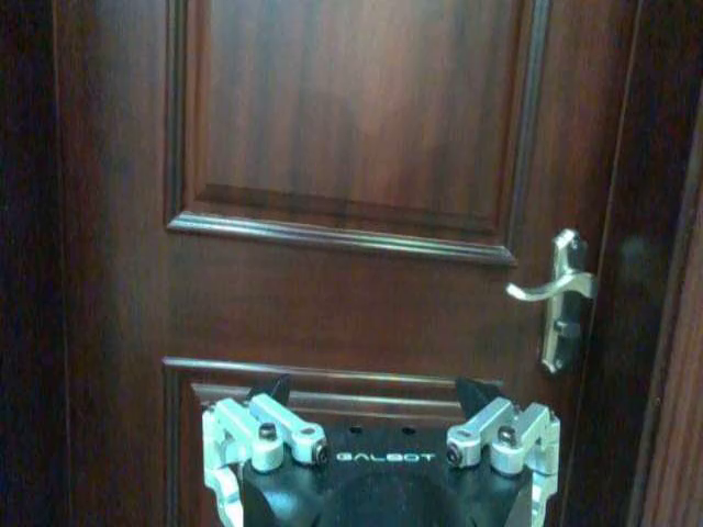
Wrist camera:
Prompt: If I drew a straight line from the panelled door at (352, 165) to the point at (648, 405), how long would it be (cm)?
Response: 34.2 cm.

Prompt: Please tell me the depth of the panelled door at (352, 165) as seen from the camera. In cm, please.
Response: 37.8 cm.

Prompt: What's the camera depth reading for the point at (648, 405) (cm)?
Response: 34.4 cm.

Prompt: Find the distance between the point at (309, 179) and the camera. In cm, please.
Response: 37.6 cm.

